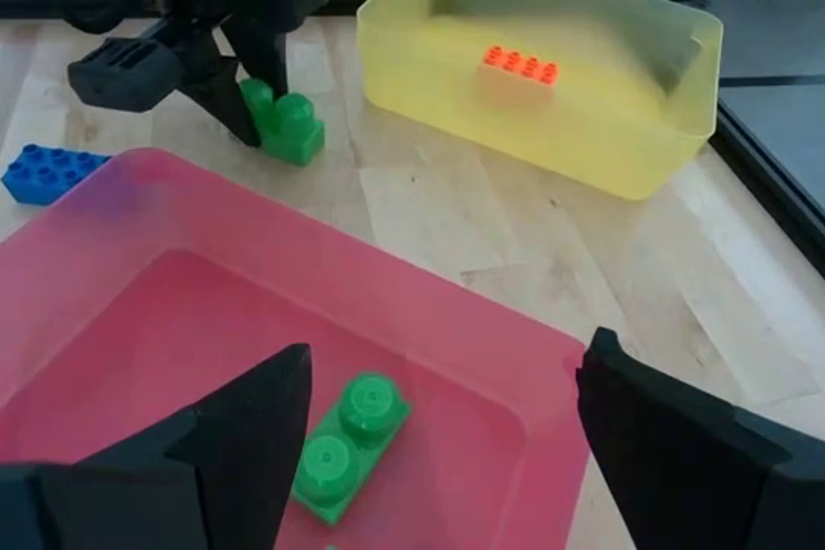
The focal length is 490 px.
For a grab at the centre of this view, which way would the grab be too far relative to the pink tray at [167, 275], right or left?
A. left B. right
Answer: B
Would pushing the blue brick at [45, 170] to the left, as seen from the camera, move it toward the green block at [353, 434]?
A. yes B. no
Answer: B
